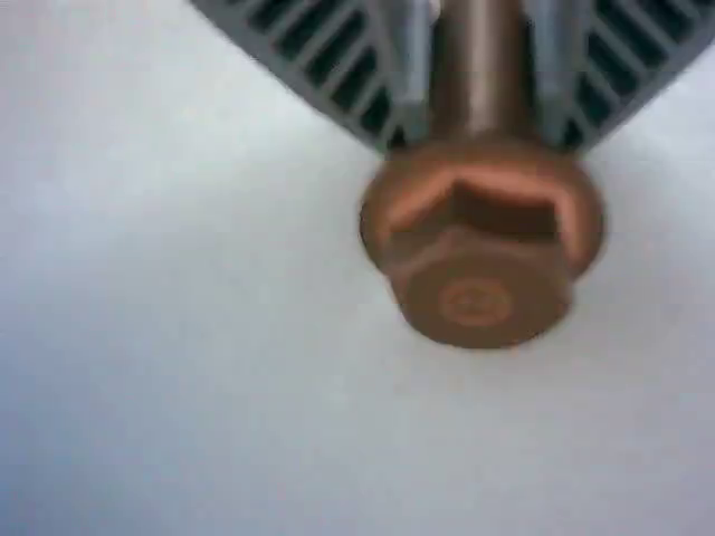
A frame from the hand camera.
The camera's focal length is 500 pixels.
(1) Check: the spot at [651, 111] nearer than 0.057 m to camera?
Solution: no
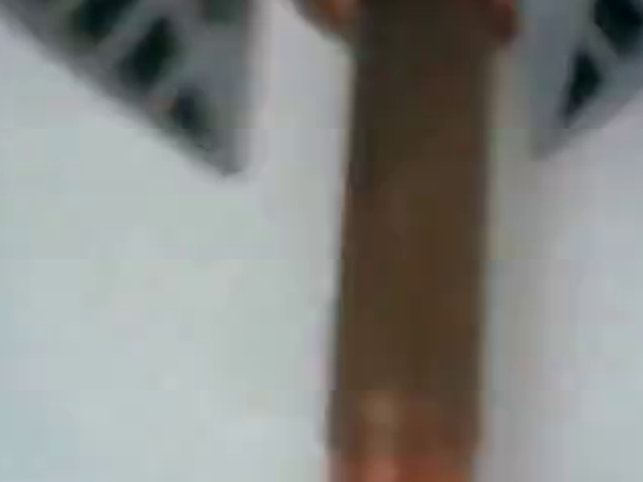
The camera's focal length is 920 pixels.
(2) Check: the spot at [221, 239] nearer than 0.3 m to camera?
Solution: yes
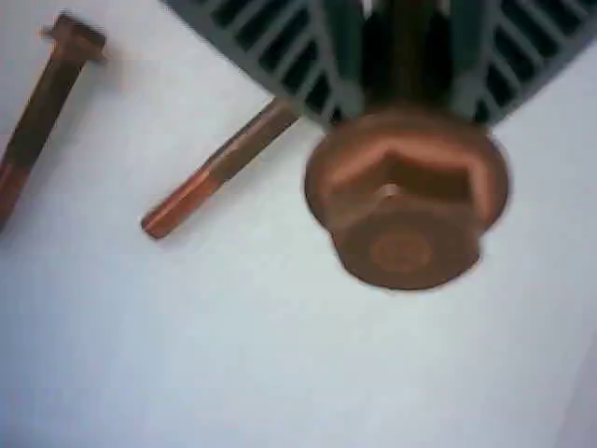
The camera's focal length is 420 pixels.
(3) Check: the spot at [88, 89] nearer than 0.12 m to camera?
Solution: no
